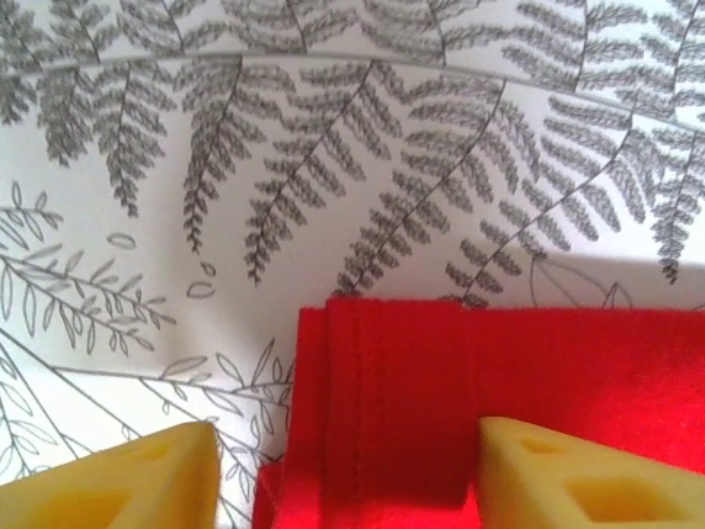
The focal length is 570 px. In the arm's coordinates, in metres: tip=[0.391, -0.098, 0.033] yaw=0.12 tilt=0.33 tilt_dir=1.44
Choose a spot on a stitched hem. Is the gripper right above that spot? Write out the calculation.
Stitched hem: pixel (357, 382)
Spot straight below the gripper: (346, 444)
Gap right in the picture ≈ 0.002 m
Gap up in the picture ≈ 0.011 m
Picture right, in the arm's axes = (cos(yaw), sin(yaw)) = (cos(0.12), sin(0.12)) = (0.993, 0.120)
Picture up, in the arm's axes = (-sin(yaw), cos(yaw)) = (-0.120, 0.993)
Move = gap right × picture right + gap up × picture up = 0.002 × (0.993, 0.120) + 0.011 × (-0.120, 0.993) = (0.001, 0.011) m
Goal = tip + move = (0.391, -0.098) + (0.001, 0.011) = (0.392, -0.087) m
Distance to move = √(0.001² + 0.011²) = 0.011 m
Lined up (within 0.02 m)? 0.011 < 0.02, so yes
